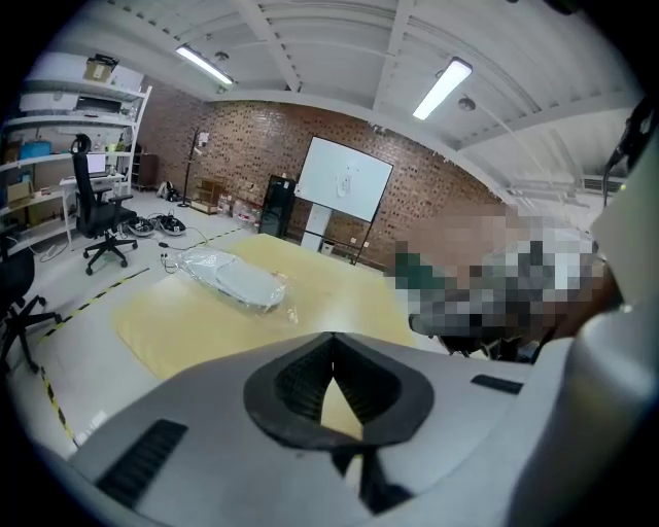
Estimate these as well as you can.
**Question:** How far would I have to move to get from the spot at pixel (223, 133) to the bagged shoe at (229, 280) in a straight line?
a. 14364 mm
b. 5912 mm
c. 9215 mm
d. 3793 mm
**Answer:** d

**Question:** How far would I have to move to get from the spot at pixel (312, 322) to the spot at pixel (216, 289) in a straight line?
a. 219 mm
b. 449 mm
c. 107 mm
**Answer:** a

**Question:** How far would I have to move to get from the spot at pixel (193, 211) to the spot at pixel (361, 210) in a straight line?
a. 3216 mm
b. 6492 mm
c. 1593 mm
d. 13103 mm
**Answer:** a

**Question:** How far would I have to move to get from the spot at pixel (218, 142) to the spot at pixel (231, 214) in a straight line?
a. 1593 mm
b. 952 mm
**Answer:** a

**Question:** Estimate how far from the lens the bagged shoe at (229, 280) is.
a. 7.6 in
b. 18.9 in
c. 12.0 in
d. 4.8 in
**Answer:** c

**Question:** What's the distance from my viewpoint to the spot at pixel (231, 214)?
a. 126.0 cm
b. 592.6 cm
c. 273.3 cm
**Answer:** c

